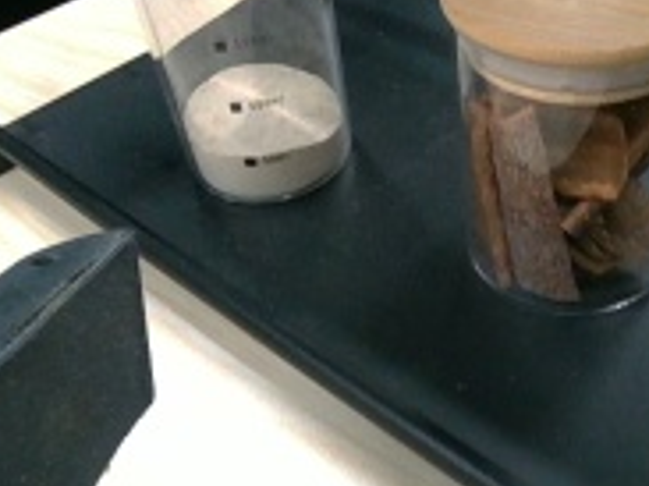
### I'd like to know which is nearer the camera: the surface at (x=104, y=246) or the surface at (x=310, y=150).
A) the surface at (x=104, y=246)
B) the surface at (x=310, y=150)
A) the surface at (x=104, y=246)

### When you look at this photo, can you tell me which of the two, the surface at (x=15, y=182) or the surface at (x=267, y=274), is positioned farther away from the camera that took it?
A) the surface at (x=15, y=182)
B) the surface at (x=267, y=274)
A) the surface at (x=15, y=182)

### hey which is further back, the surface at (x=147, y=239) or the surface at (x=150, y=69)
A) the surface at (x=147, y=239)
B) the surface at (x=150, y=69)
B) the surface at (x=150, y=69)

### Please tell me the depth of the surface at (x=274, y=381) as seen from the camera.
A) 15.4 cm
B) 22.7 cm
B) 22.7 cm

### Can you estimate how far the surface at (x=150, y=69) is from the surface at (x=104, y=246)?
A) 26.7 cm
B) 13.7 cm
C) 7.1 cm
D) 3.6 cm
A) 26.7 cm

